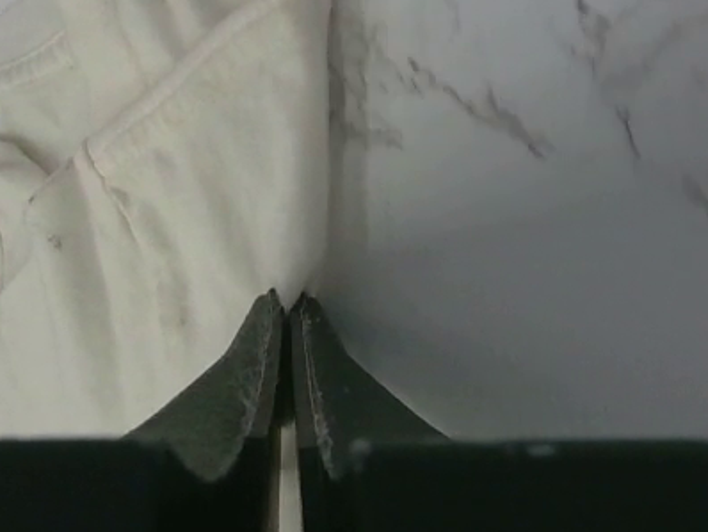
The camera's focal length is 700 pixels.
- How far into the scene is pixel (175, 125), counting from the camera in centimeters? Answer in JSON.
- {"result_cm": 17.4}
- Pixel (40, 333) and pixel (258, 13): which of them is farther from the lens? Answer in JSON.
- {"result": "pixel (40, 333)"}
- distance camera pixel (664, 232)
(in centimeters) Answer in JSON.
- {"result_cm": 10.8}
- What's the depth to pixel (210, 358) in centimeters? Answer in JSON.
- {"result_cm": 18.5}
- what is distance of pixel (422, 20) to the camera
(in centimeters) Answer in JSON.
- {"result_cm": 12.4}
